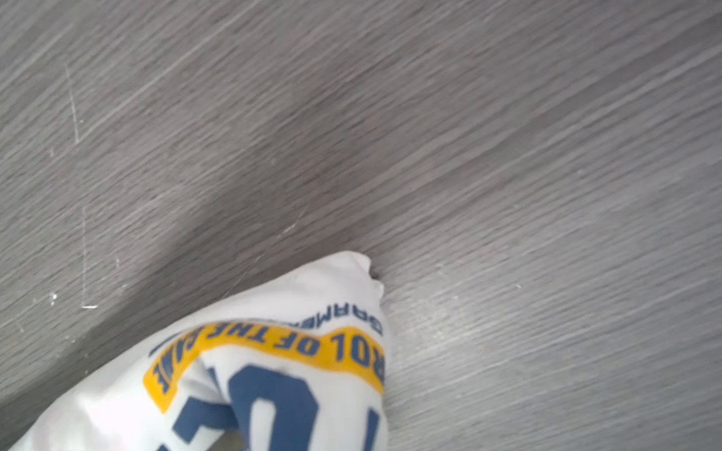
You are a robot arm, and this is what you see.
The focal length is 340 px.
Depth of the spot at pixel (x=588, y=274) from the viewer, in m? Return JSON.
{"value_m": 0.132}
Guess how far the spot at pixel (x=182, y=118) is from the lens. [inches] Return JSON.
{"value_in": 4.6}
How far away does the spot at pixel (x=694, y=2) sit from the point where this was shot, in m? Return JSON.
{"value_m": 0.114}
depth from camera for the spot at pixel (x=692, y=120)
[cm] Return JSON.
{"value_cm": 12.1}
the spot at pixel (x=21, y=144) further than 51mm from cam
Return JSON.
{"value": true}
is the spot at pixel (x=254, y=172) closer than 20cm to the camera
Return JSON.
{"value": true}
